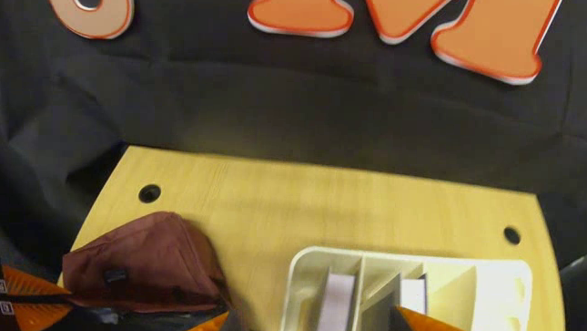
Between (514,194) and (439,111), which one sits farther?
(514,194)

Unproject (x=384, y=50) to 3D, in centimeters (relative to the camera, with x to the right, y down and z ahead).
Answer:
(10.8, -16.0, 31.9)

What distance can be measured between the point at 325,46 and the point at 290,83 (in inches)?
3.54

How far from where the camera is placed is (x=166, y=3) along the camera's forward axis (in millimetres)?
287

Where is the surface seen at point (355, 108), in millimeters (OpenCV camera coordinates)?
(93, -100, 431)

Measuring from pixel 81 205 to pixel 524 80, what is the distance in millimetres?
949

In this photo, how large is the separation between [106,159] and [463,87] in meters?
0.76

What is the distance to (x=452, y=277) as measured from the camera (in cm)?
35.2

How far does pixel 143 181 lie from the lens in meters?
0.63

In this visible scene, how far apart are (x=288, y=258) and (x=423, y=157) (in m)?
0.33

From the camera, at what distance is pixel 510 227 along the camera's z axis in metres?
0.54

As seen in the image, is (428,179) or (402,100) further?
(428,179)

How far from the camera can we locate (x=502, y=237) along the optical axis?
0.52 metres

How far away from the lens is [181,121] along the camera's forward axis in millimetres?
529

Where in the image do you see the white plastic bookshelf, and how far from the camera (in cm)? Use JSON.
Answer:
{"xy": [301, 313], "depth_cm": 42.8}

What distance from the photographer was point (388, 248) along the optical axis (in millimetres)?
515

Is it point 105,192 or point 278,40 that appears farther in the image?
point 105,192

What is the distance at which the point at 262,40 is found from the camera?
337 mm
